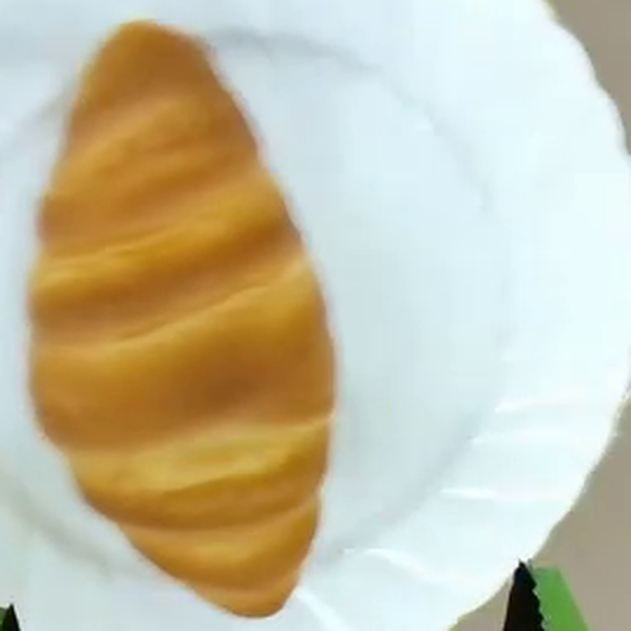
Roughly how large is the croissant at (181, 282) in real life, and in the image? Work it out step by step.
Real span ≈ 12.7 cm
Edge pixels: (181, 34), (181, 580)
Span in pixels = 580 - 34 = 546 px
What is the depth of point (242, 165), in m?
0.175
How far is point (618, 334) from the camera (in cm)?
21.6
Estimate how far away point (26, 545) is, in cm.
22.1
